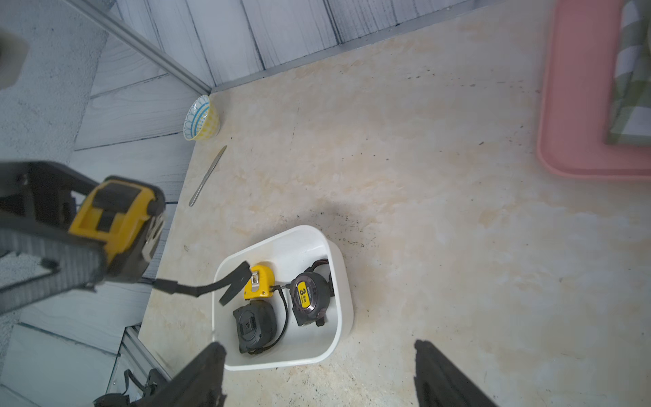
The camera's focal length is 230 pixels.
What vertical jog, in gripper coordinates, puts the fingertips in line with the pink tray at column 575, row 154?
Up 1.5 inches

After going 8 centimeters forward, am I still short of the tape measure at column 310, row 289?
Yes

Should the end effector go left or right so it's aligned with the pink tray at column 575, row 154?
Right

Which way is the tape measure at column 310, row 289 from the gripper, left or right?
Left

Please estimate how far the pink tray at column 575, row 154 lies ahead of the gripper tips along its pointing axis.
6.8 inches

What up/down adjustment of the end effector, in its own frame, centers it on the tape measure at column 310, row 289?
Down 5.6 inches

